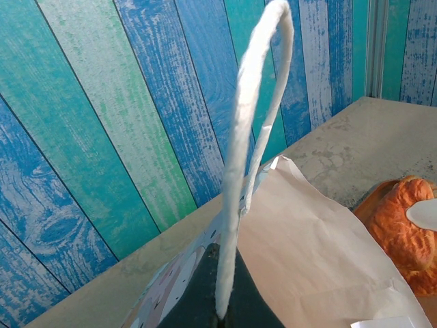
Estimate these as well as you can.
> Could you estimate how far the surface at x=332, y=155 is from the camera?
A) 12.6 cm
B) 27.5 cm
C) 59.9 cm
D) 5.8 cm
C
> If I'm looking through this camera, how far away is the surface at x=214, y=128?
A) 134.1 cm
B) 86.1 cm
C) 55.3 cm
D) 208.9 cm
C
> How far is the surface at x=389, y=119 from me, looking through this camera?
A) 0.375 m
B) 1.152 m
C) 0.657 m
C
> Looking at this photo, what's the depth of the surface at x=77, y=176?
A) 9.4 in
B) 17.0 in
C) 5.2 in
B
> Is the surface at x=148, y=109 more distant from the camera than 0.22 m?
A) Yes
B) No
A
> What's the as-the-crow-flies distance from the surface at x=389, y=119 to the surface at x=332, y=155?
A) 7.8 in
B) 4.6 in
A
